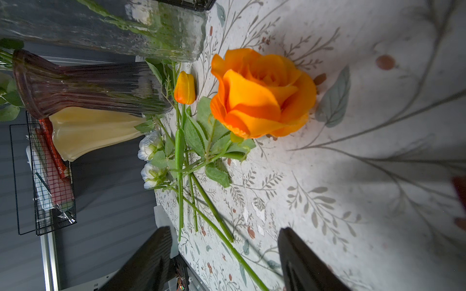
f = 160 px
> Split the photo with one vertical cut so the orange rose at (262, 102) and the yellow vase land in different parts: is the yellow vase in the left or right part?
left
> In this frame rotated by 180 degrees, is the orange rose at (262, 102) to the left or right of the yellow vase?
left
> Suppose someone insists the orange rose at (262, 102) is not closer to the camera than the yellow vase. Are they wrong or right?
wrong
